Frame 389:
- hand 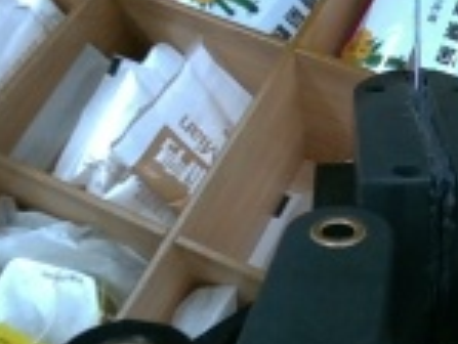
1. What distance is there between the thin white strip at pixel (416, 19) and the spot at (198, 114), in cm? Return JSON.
{"result_cm": 7.8}
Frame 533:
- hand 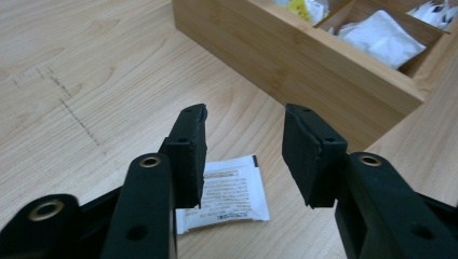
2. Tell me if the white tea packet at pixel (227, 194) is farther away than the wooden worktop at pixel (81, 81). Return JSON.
{"result": false}
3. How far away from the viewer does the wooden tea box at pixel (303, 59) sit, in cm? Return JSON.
{"result_cm": 17.0}
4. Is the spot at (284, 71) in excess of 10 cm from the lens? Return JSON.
{"result": true}
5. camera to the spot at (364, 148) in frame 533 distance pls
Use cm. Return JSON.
{"result_cm": 18.0}
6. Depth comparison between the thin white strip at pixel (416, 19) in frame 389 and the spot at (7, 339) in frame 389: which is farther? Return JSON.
{"result": "thin white strip at pixel (416, 19) in frame 389"}
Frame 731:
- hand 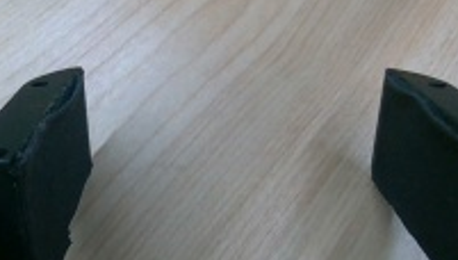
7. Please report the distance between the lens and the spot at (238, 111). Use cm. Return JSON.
{"result_cm": 11.2}
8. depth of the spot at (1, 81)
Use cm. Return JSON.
{"result_cm": 11.0}
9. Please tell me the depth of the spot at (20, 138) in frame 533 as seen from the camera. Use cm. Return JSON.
{"result_cm": 18.2}
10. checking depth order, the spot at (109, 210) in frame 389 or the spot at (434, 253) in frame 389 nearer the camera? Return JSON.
{"result": "spot at (434, 253) in frame 389"}
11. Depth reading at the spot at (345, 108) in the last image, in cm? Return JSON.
{"result_cm": 11.5}
